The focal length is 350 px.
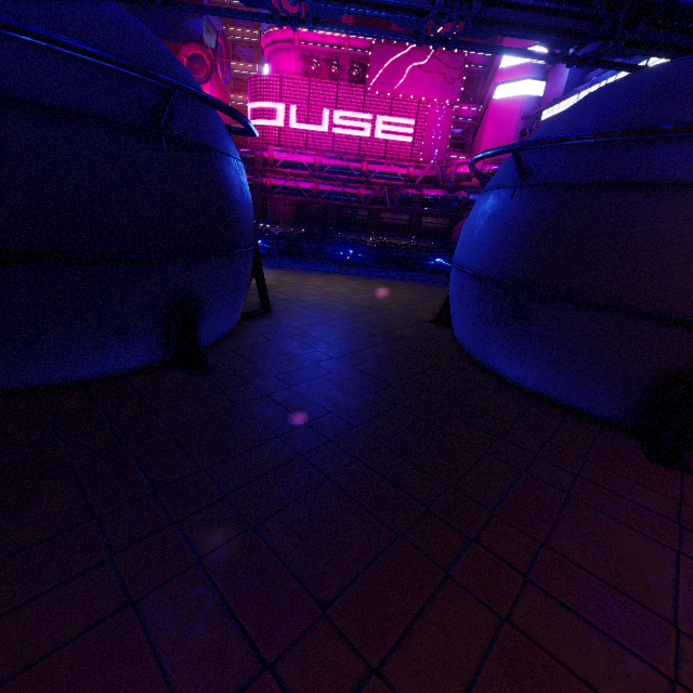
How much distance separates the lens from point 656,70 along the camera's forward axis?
5020 millimetres

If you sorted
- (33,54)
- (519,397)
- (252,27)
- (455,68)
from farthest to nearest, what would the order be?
(252,27)
(455,68)
(519,397)
(33,54)

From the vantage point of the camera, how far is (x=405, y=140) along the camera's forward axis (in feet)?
122

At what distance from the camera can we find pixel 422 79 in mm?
35312

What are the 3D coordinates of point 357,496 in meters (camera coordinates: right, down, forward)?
(0.11, 1.43, 3.31)

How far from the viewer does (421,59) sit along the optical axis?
34688 millimetres

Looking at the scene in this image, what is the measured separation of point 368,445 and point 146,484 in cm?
227

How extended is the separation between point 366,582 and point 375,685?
0.60 m

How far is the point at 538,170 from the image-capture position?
5504 mm

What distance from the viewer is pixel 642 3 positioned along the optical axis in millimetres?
10180

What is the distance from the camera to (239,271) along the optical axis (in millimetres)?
6242

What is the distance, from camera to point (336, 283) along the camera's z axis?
1333cm

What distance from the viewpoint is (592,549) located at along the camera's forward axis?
3008mm

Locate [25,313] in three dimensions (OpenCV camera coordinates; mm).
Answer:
(-3598, -370, 3883)

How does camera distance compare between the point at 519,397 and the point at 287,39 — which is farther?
the point at 287,39

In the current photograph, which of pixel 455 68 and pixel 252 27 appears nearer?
pixel 455 68

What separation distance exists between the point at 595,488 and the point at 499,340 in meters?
2.82

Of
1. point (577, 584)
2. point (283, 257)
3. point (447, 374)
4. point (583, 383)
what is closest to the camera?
point (577, 584)

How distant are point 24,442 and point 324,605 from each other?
3441 millimetres

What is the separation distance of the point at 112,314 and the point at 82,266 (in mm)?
663

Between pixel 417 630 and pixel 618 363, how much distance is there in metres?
4.28

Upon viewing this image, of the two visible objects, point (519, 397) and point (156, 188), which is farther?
point (519, 397)

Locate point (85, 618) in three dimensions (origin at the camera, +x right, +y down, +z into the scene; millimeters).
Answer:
(-1618, 1685, 2145)
